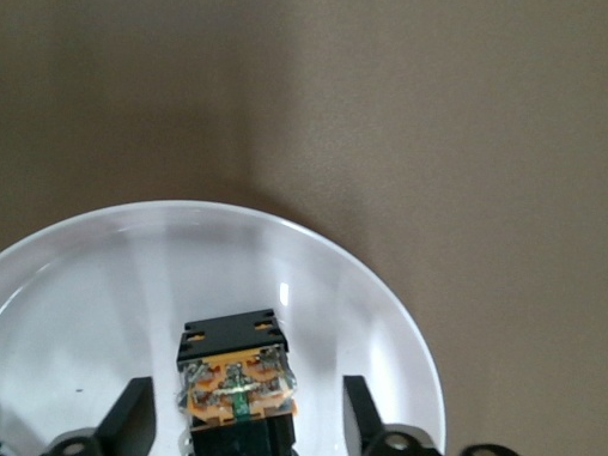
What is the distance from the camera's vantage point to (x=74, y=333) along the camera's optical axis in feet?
0.500

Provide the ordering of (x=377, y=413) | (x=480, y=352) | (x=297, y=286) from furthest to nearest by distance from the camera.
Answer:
1. (x=480, y=352)
2. (x=297, y=286)
3. (x=377, y=413)

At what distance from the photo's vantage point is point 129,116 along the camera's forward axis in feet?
0.476

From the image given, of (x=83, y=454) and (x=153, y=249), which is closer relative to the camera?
(x=83, y=454)

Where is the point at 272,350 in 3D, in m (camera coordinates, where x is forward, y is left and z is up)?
(0.143, 0.010, -0.038)

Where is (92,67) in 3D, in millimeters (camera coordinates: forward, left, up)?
(140, 66, 50)

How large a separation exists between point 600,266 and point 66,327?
0.199 meters

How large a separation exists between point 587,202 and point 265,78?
0.128 m

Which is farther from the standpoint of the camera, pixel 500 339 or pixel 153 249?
pixel 500 339

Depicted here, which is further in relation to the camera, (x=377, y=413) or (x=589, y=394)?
(x=589, y=394)

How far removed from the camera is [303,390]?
171 mm

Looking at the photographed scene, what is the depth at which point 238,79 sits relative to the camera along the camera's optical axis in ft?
0.486

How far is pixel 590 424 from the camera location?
20.1cm

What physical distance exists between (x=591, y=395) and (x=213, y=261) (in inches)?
6.58

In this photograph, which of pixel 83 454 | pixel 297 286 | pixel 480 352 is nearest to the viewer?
pixel 83 454

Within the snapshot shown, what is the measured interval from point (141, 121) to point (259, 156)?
3.9 cm

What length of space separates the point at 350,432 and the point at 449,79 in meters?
0.119

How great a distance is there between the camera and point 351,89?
15.5 cm

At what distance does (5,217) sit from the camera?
0.145m

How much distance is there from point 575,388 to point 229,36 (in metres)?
0.193

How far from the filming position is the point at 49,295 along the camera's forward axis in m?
0.146

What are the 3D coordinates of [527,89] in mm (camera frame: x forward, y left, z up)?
(165, -78, 49)

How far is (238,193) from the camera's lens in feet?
0.514
